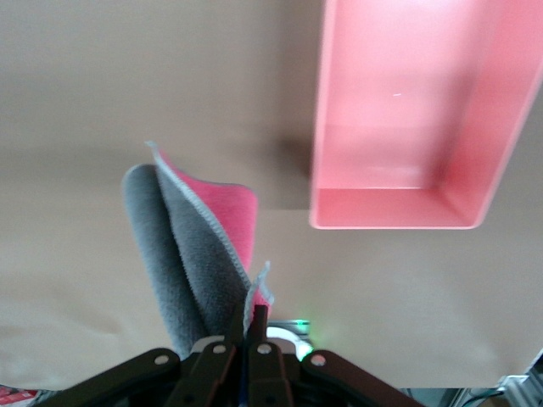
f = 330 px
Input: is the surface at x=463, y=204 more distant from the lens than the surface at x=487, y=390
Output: No
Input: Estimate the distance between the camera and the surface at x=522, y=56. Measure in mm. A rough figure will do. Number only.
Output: 380
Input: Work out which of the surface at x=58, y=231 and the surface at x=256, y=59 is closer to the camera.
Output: surface at x=256, y=59
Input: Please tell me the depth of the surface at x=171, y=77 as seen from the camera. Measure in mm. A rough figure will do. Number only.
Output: 448
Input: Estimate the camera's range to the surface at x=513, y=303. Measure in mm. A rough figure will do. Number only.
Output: 699
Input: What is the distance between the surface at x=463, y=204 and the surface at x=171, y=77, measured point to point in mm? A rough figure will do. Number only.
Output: 462
